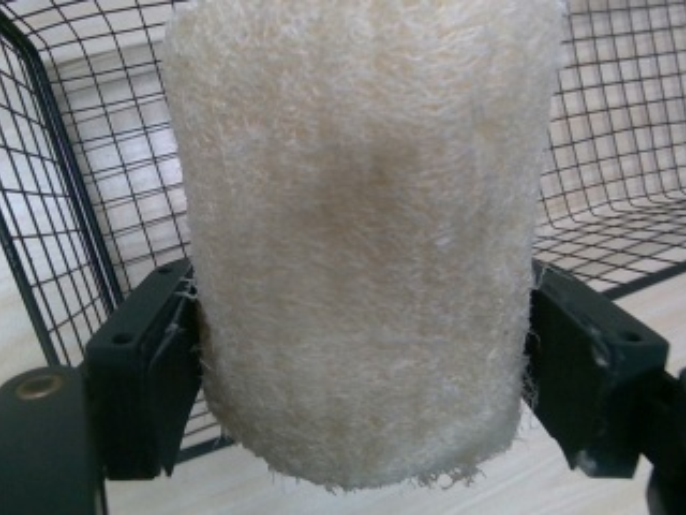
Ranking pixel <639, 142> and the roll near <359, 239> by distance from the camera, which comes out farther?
The farther one is pixel <639, 142>.
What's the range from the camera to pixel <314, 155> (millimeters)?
Roughly 60 millimeters from the viewpoint.
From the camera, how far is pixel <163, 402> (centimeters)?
7 centimeters.
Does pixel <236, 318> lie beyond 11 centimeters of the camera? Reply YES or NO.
NO
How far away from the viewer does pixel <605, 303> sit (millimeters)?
81 millimeters or so.
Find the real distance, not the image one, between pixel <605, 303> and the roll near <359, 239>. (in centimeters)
approx 5 centimeters
